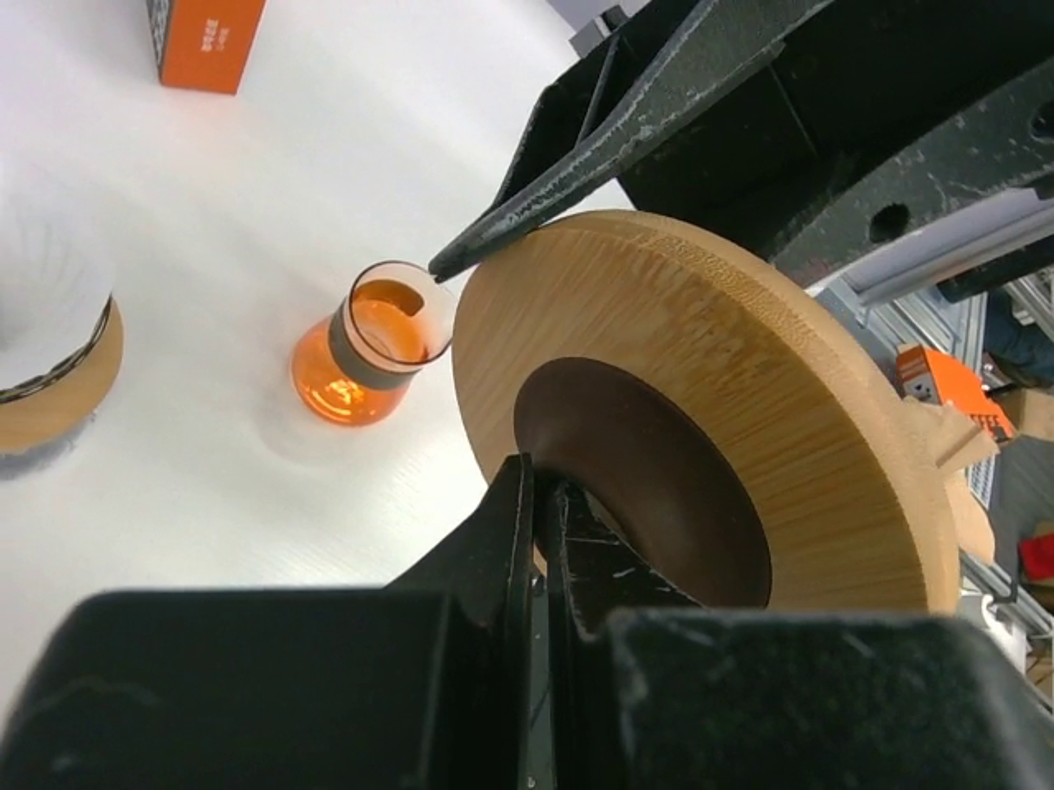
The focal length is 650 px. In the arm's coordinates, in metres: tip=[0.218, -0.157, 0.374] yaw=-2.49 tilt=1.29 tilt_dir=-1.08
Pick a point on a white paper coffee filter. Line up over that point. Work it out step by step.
White paper coffee filter: at (56, 280)
Spot straight below the gripper: (539, 478)
Gap right in the picture: about -0.146 m
Gap up in the picture: about 0.123 m
Picture right, in the arm's axes = (cos(yaw), sin(yaw)) = (cos(-2.49), sin(-2.49)) = (-0.795, -0.606)
Picture up, in the arm's axes = (-sin(yaw), cos(yaw)) = (0.606, -0.795)
Move = gap right * picture right + gap up * picture up = -0.146 * (-0.795, -0.606) + 0.123 * (0.606, -0.795) = (0.191, -0.009) m
Goal = tip + move = (0.218, -0.157) + (0.191, -0.009) = (0.409, -0.166) m
Distance to move = sqrt(0.191^2 + (-0.009)^2) = 0.191 m
Lined up to begin with (within 0.02 m)? 0.191 >= 0.02, so no
